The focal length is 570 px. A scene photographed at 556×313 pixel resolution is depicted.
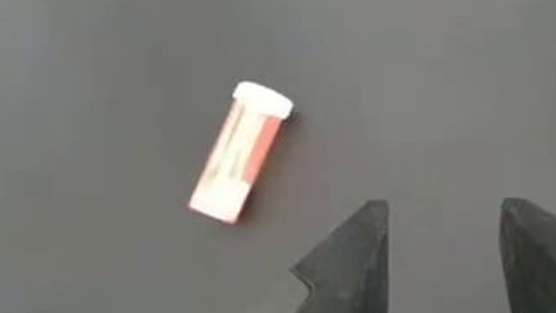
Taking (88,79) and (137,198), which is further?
(88,79)

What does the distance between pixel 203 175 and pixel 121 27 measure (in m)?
0.114

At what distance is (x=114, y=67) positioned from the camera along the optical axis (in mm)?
340

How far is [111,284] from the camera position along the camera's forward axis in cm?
29.8

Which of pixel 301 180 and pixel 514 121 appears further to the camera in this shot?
pixel 301 180

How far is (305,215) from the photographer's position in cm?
26.6

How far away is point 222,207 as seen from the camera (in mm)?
266

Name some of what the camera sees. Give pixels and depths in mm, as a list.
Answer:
- dark red bottle [242, 153]: 271 mm

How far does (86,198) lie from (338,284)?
0.886 ft

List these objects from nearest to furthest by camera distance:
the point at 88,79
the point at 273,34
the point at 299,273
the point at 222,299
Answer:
the point at 299,273 → the point at 222,299 → the point at 273,34 → the point at 88,79

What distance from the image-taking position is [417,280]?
0.778 feet

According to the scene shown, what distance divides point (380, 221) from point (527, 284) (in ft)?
0.083

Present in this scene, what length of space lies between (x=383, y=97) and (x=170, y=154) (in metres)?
0.115

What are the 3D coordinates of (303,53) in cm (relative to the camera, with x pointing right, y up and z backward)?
(1.4, 5.3, -29.3)

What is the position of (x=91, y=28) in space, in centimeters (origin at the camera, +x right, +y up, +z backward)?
(-10.7, 7.6, -35.6)

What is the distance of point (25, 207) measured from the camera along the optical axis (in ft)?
1.097

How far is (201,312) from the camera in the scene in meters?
0.273

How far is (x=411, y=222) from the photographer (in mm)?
245
